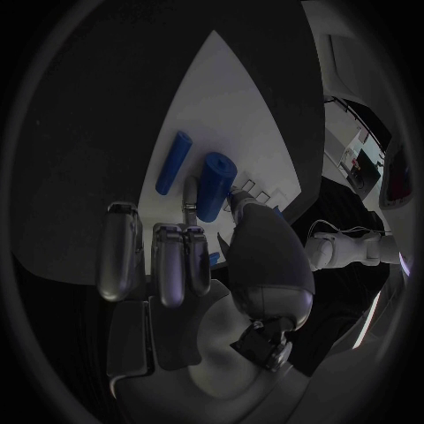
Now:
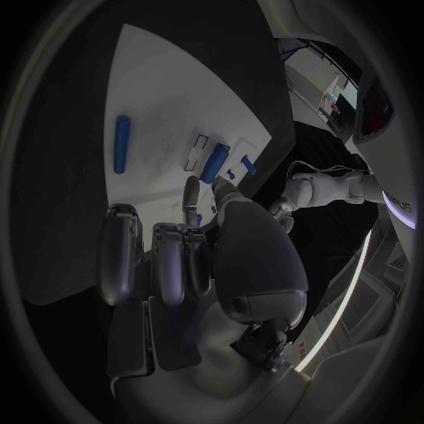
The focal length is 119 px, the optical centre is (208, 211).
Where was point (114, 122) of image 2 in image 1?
[172, 136]
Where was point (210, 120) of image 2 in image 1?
[259, 166]
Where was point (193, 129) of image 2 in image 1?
[243, 171]
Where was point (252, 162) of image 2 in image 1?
[281, 211]
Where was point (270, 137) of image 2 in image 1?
[300, 190]
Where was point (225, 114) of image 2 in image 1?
[272, 163]
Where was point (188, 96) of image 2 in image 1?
[248, 137]
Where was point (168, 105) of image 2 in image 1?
[229, 140]
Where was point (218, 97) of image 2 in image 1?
[271, 146]
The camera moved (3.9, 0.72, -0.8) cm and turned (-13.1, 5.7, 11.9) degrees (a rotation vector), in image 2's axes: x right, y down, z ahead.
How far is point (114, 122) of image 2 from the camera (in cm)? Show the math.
In image 1: (172, 136)
Lens distortion: too large to triangulate
Depth by eye ≈ 8.0 cm
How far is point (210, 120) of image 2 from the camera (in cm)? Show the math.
In image 1: (259, 166)
Lens distortion: too large to triangulate
Depth by eye ≈ 15.4 cm
